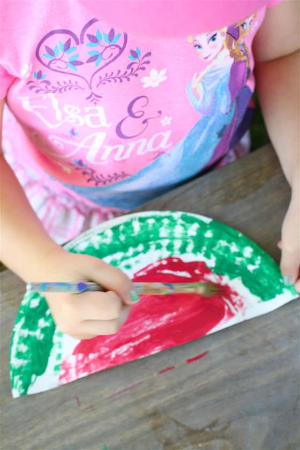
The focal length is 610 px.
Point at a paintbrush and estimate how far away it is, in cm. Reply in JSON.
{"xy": [137, 286], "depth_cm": 48.9}
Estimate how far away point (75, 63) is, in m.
0.45
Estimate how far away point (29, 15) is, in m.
0.42
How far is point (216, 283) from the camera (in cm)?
51.8
